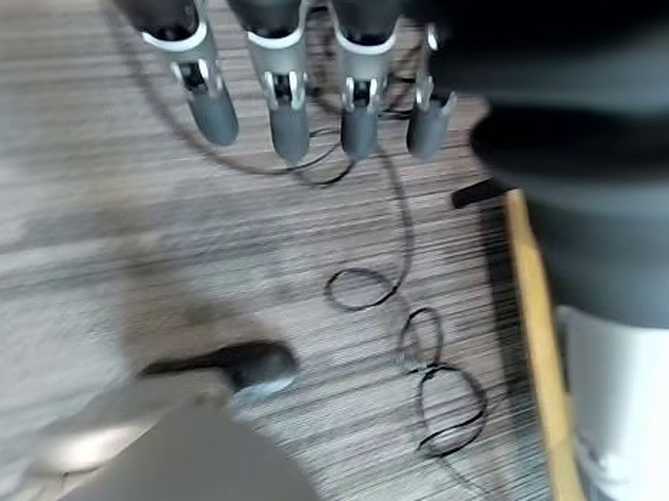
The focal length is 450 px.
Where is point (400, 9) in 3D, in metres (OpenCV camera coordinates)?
(0.009, -0.034, 0.069)

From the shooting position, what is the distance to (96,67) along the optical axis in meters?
0.552

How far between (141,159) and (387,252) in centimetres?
34.0

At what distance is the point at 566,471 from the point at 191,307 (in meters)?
0.557

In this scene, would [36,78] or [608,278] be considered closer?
[608,278]

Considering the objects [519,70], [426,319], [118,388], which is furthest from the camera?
[426,319]

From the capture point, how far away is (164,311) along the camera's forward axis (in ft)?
1.798

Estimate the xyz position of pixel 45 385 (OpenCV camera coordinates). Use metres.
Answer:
(-0.334, 0.157, 0.504)

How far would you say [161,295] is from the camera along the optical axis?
0.549 metres

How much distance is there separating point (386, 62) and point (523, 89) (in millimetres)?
82

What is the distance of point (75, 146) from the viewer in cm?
53.8

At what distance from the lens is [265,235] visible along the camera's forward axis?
0.593m

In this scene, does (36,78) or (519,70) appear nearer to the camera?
(519,70)

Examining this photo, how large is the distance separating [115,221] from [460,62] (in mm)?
550

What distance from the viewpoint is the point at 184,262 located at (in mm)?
560

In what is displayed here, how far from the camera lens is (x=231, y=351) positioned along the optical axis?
0.563 metres

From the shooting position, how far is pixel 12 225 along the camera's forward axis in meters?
0.511

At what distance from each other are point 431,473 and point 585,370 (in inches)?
25.45

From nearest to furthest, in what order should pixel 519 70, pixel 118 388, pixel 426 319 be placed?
pixel 519 70 → pixel 118 388 → pixel 426 319

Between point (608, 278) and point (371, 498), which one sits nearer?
point (608, 278)

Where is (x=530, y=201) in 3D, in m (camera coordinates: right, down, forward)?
(0.036, -0.009, 0.084)

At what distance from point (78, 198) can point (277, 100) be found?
18.62 inches

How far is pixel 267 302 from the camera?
0.586 meters
